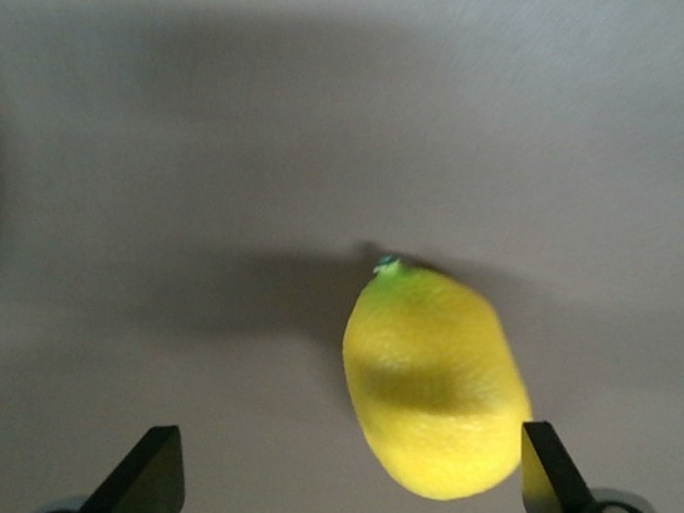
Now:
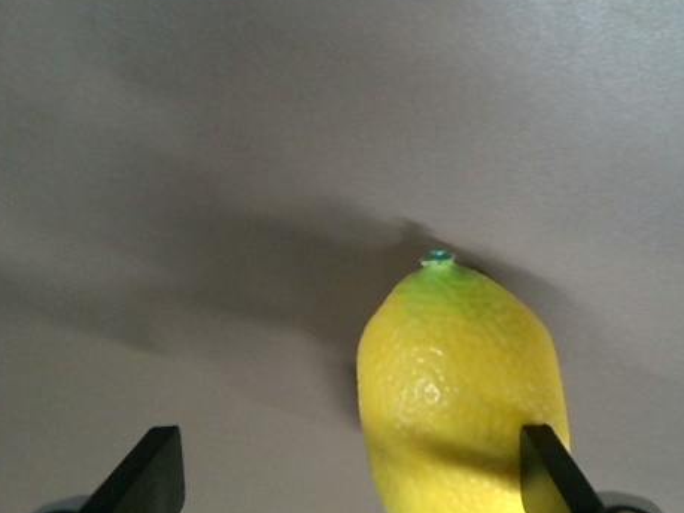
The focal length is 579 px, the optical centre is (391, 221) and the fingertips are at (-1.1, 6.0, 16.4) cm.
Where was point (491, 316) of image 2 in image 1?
[431, 300]
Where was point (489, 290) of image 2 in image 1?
[430, 280]
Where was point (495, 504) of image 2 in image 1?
[461, 445]
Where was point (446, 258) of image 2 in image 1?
[392, 262]
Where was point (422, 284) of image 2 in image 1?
[376, 285]
